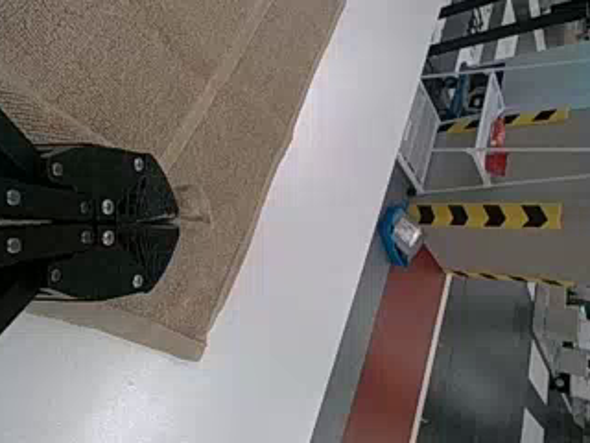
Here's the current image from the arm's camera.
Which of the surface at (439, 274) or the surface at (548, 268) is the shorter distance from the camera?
surface at (548, 268)
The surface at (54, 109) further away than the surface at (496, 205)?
No.
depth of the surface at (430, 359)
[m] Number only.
2.72
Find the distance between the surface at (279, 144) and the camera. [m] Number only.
0.36
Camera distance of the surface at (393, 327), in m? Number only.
2.28
